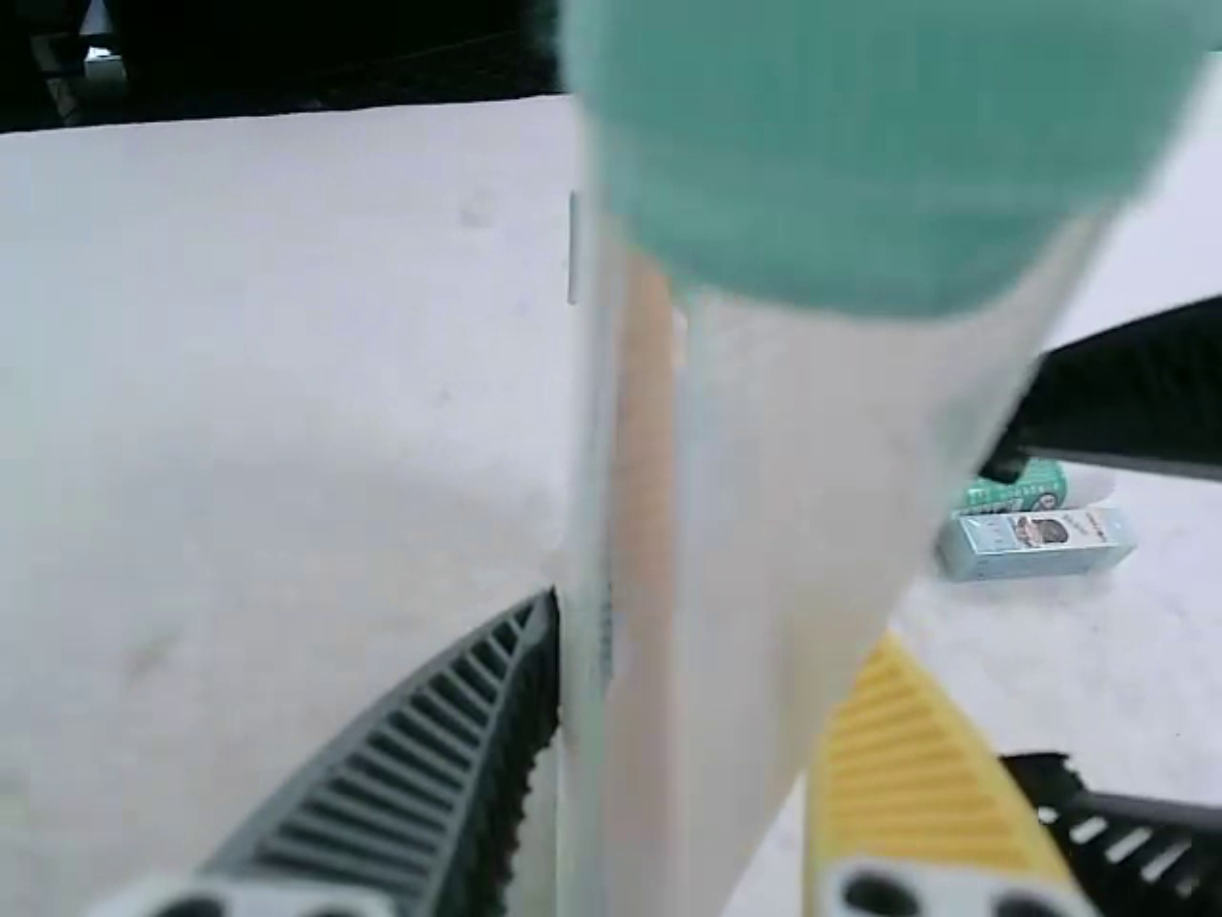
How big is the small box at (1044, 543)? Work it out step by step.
Real size ≈ 6.1 cm
Edges: (938, 551), (1132, 537)
Apparent size = √((1132 − 938)² + (551 − 537)²) = 195 px
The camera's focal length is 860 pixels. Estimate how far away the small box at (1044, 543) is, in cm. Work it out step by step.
Distance from the camera = focal length × real size / apparent size = 860 × 6.1 / 195 = 26.9 cm
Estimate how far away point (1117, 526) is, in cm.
28.3
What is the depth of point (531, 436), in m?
0.309
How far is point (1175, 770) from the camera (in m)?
0.245
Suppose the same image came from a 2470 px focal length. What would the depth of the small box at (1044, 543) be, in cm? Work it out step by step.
Distance from the camera = focal length × real size / apparent size = 2470 × 6.1 / 195 = 77.3 cm
